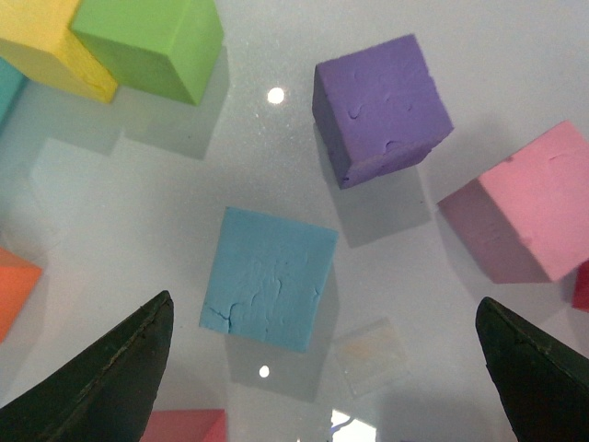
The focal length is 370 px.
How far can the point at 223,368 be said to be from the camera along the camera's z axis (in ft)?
0.76

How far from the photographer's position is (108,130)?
0.26 metres

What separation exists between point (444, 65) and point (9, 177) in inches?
12.52

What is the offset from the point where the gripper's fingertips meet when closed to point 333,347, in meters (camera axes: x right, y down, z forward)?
(0.017, 0.055, 0.132)

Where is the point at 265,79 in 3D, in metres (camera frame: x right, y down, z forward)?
(-0.021, -0.105, 0.265)

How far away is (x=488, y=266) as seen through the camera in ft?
0.75

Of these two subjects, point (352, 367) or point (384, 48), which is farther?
point (352, 367)

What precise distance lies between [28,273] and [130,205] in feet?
0.25

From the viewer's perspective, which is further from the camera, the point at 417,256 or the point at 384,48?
the point at 417,256

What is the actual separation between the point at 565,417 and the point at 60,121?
316mm

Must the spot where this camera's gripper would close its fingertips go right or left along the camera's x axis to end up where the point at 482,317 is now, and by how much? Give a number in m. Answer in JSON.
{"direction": "right", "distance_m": 0.043}

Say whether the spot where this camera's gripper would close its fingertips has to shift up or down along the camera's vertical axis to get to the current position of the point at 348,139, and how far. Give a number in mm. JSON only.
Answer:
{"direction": "up", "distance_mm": 67}

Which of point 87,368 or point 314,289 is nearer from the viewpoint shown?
point 87,368

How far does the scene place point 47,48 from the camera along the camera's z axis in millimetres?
204

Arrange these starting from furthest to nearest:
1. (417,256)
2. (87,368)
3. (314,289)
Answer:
(417,256) > (314,289) > (87,368)

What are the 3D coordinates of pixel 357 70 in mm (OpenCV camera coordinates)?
(33, -82, 193)

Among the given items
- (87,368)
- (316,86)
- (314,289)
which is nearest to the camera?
(87,368)

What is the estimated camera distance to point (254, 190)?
0.25 metres

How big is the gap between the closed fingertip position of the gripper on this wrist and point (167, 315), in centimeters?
4.1

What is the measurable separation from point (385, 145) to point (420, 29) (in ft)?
0.44

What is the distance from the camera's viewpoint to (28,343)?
0.777 feet

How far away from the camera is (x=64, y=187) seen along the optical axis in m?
0.26

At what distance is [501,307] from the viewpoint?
0.306ft

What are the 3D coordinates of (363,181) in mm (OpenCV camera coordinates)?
(45, -29, 244)

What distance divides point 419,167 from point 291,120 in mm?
94

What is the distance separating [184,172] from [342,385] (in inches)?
6.91

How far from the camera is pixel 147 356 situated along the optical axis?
8.4cm
